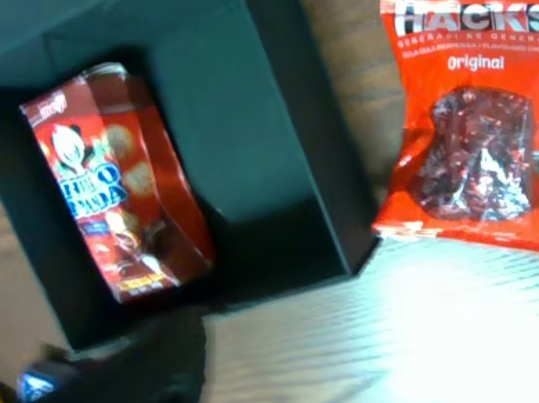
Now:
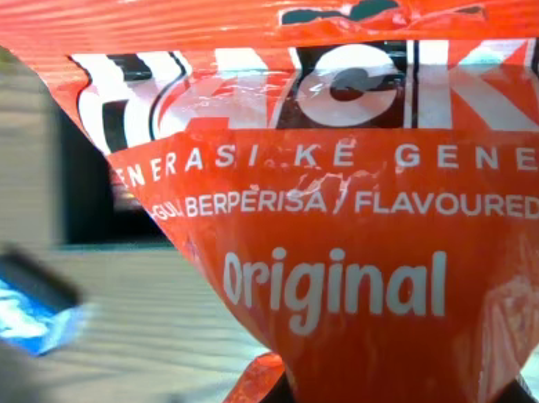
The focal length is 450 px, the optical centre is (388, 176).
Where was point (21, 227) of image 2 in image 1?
[46, 329]
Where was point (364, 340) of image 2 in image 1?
moved
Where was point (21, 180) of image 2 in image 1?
[30, 290]
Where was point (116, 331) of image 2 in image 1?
hidden
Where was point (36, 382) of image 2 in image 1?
out of view
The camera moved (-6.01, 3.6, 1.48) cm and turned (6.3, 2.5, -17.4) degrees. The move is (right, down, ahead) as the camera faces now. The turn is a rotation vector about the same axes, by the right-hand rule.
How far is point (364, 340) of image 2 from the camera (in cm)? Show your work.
Same point in image 1: it moved, so can't triangulate
Depth by eye ≈ 5.9 cm
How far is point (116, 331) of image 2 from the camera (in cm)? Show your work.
Same point in image 1: hidden, so can't triangulate
Depth by eye ≈ 32.6 cm
